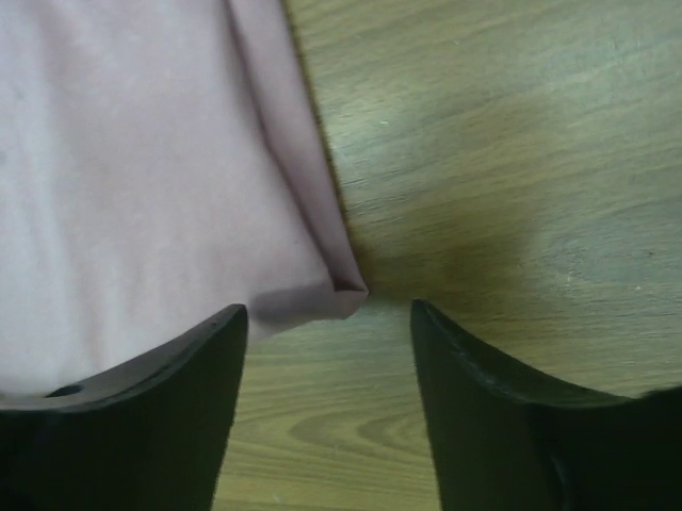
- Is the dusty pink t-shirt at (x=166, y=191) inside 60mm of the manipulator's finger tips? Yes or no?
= no
